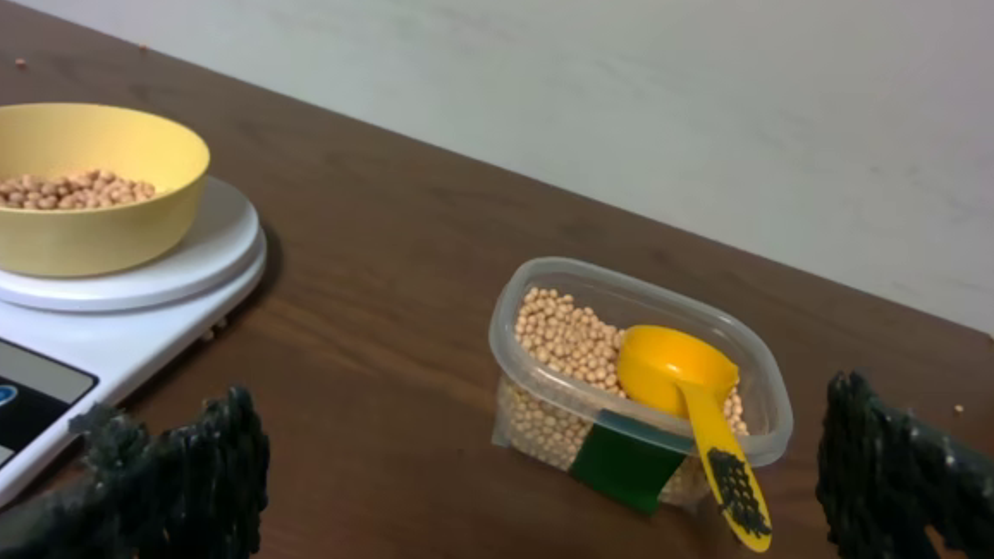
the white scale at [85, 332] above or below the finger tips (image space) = above
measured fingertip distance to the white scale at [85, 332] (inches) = 11
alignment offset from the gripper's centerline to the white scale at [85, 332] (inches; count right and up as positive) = [-8, -3]
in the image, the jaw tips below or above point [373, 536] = above
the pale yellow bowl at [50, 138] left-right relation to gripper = left
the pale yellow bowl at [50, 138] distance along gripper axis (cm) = 23
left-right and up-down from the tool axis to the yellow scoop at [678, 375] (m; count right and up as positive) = [0.07, -0.11]
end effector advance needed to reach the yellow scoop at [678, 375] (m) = 0.17
